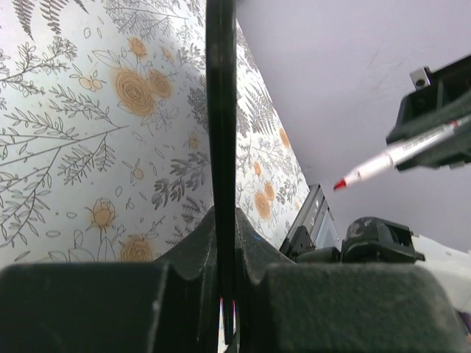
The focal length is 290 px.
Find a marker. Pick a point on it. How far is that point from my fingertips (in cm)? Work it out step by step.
Where the fingertips would meet: pixel (227, 214), depth: about 14.9 cm
Marker: pixel (402, 151), depth: about 15.5 cm
Ahead = object depth - fingertip depth = 15.5 - 14.9 = 0.6 cm
Right of the fingertips: about 9.5 cm
Down from the fingertips: about -3.3 cm
Distance = sqrt(ahead^2 + right^2 + down^2) = sqrt(0.6^2 + 9.5^2 + (-3.3)^2) = 10.1 cm
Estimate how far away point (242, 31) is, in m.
0.57
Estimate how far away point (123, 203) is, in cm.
20.7
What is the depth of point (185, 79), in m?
0.33
